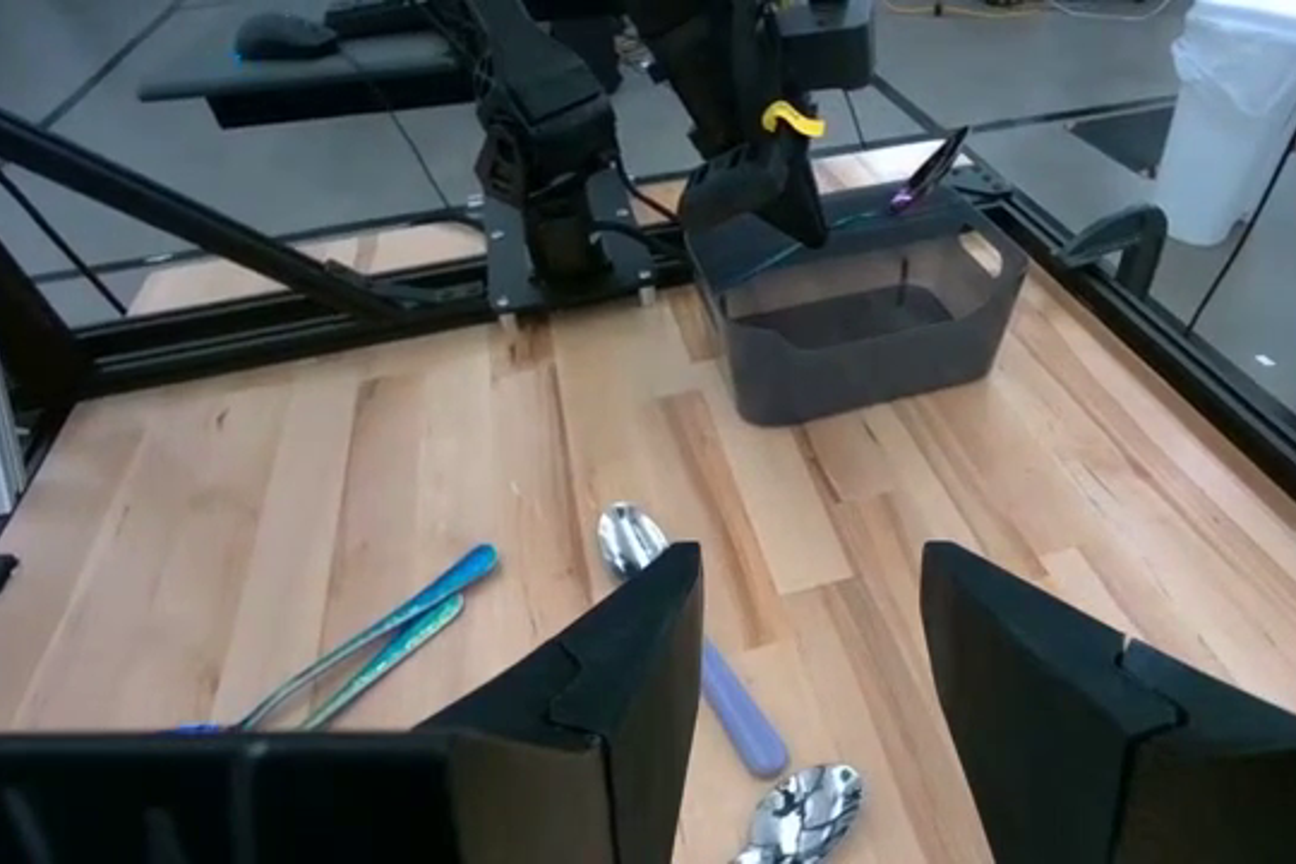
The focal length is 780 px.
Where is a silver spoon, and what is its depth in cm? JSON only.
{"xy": [807, 812], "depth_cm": 30.5}
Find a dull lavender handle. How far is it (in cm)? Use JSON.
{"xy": [759, 745], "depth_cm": 33.8}
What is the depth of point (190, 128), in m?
3.026
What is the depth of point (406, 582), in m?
0.418
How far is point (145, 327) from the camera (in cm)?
57.3
